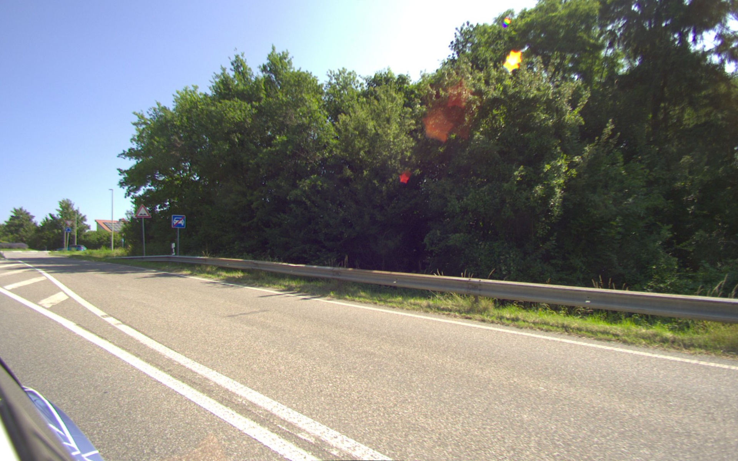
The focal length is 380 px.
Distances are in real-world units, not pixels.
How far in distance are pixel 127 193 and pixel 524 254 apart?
30.7 metres

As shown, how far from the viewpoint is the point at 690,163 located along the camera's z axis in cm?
1546

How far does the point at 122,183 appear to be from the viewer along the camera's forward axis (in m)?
30.6

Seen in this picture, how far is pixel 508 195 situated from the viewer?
39.5 ft

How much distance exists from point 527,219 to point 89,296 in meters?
14.0

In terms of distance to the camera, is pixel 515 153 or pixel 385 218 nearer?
pixel 515 153

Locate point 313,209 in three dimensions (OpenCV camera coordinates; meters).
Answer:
(-2.16, -0.86, 16.72)

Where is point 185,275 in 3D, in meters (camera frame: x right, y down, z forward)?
(-6.96, 1.76, 15.02)

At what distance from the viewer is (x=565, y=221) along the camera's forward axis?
13821 mm

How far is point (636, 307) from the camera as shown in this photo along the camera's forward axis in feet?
18.9

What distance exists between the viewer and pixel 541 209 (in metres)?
11.2

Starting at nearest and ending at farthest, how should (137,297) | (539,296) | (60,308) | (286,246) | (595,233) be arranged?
1. (539,296)
2. (60,308)
3. (137,297)
4. (595,233)
5. (286,246)

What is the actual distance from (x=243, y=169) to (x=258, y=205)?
2787 mm

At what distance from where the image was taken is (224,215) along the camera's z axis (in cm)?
2156

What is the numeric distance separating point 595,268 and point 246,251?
51.1 ft

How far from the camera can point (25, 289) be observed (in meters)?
11.1

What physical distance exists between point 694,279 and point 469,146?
7.38 meters

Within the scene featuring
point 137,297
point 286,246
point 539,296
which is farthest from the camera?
point 286,246

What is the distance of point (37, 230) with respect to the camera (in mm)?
76789

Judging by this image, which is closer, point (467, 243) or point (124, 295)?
point (124, 295)

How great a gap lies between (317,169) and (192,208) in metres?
16.3

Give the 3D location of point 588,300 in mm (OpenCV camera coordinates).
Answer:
(3665, 1130, 6250)
